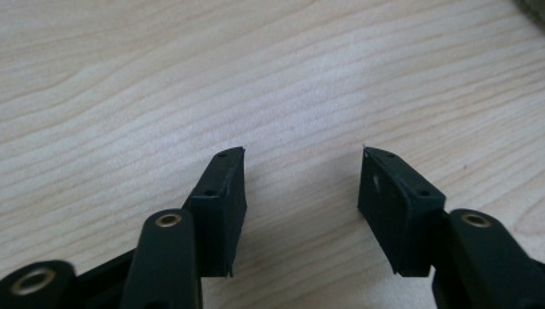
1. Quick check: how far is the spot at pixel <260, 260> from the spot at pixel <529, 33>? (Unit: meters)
0.157 meters.
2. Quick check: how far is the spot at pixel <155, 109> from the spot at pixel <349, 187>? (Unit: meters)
0.086 meters.
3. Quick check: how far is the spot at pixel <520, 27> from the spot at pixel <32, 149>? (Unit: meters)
0.221 meters.
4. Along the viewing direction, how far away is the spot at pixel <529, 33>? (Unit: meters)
0.131 meters.
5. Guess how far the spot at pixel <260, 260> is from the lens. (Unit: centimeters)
10.3 centimeters.
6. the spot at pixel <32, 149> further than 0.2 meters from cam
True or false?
False.
